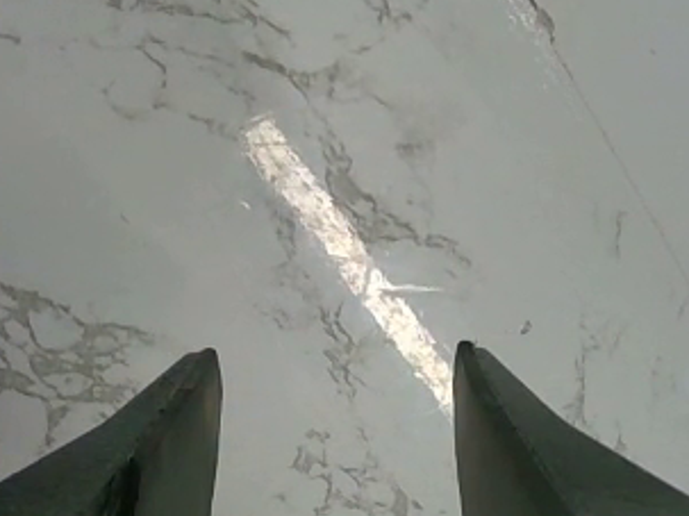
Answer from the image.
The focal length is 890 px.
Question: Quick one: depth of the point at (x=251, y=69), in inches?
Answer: about 8.1 in

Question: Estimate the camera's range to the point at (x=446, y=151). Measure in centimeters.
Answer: about 23.1 cm

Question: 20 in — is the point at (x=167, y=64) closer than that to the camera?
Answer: yes

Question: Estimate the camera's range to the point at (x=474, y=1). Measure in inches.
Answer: about 9.0 in

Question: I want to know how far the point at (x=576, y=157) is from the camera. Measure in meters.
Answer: about 0.248 m

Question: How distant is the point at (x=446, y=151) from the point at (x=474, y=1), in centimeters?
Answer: about 3.9 cm

